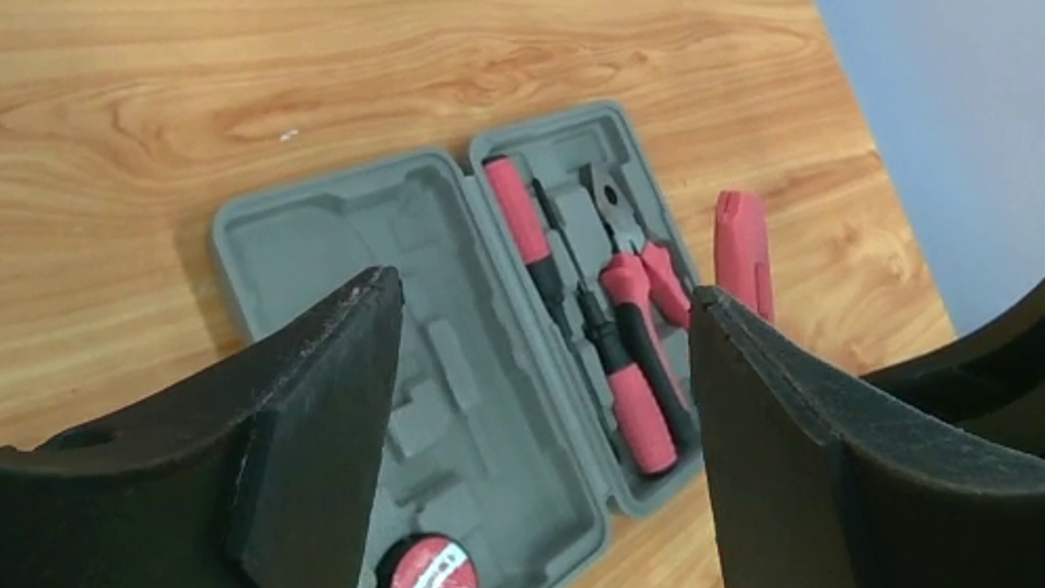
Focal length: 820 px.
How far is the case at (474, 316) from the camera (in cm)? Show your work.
True size ~ 20.0 cm
Opposite edges: (408, 153), (578, 572)
Apparent size = sqrt((578 - 408)**2 + (572 - 153)**2) = 452 px
Depth = focal length * true size / apparent size = 820 * 20.0 / 452 = 36.3 cm
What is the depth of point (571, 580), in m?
0.355
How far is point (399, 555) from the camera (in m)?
0.316
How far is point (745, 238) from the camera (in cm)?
25.8
